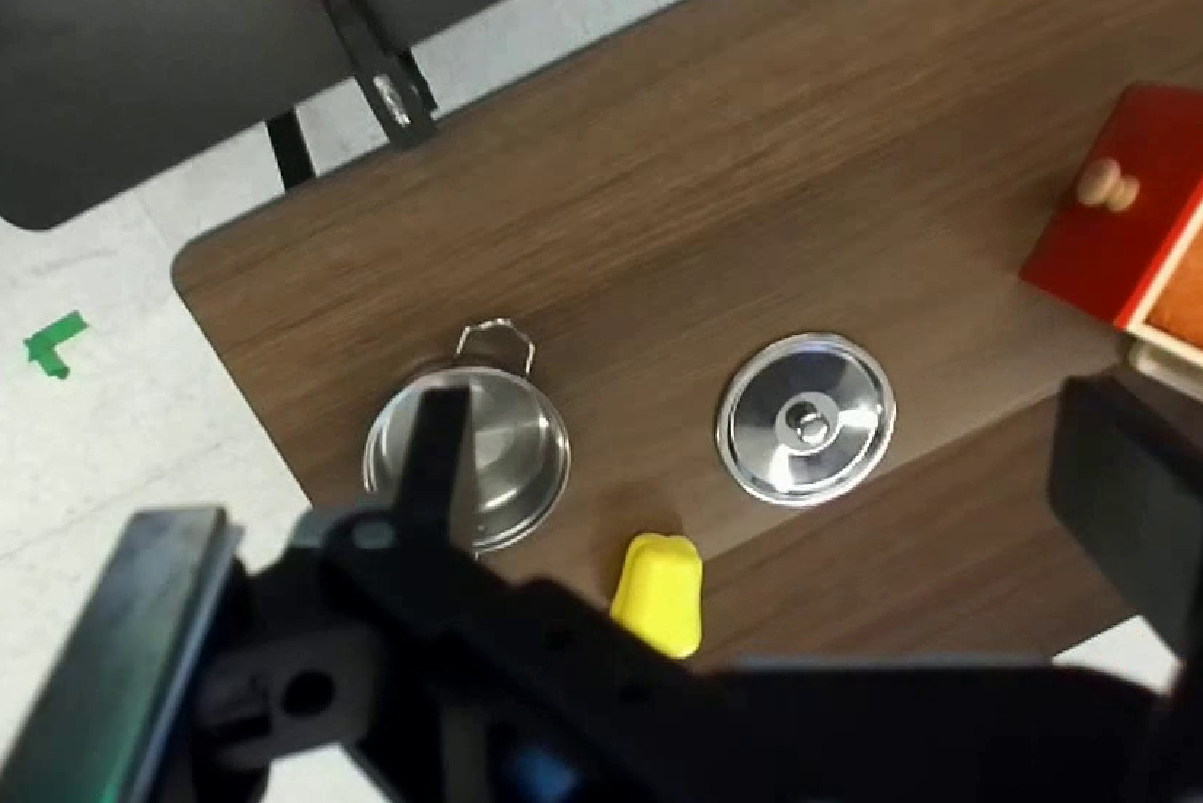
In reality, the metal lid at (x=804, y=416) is 4.0 inches wide.
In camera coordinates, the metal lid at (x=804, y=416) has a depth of 23.3 inches.
